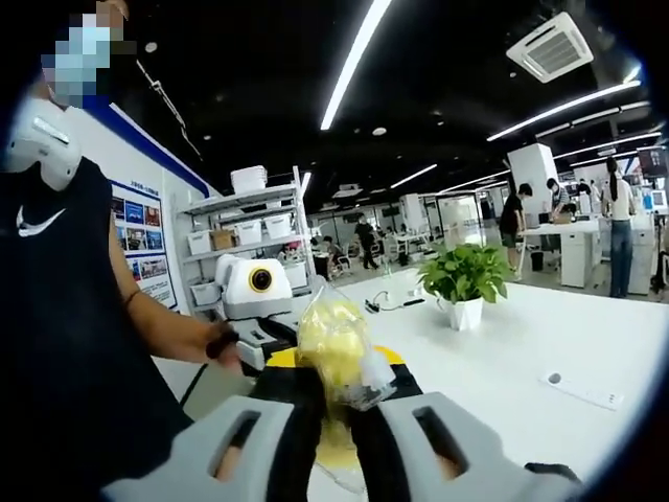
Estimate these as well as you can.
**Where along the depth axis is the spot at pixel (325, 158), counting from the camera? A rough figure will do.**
About 157 in.

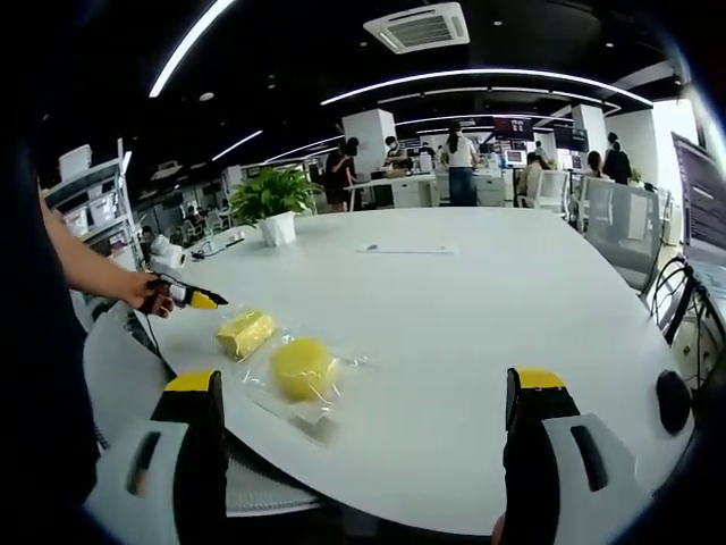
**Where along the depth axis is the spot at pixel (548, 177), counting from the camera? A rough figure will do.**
About 66 in.

